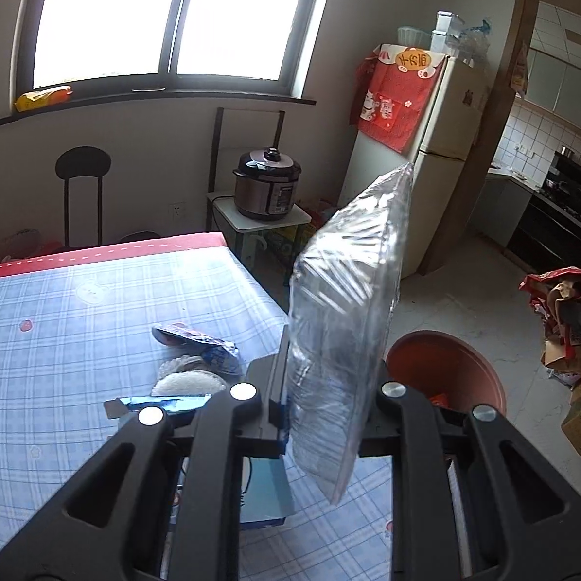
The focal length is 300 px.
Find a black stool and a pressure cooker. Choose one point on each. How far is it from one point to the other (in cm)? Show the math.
Black stool: pixel (83, 163), depth ≈ 79.6 cm
Pressure cooker: pixel (267, 183), depth ≈ 117.2 cm
Difference in the image plane ≈ 64.4 cm
Depth difference = 117.2 - 79.6 = 37.6 cm
Straight-line distance = √(difference in the image plane² + depth difference²) = √(64.4² + 37.6²) = 74.6 cm
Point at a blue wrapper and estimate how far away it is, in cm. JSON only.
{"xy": [198, 337], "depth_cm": 31.6}
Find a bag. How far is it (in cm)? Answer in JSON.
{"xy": [558, 299], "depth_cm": 19.3}
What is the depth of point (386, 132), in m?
1.434
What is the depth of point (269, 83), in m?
1.417
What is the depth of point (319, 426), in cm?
8.1
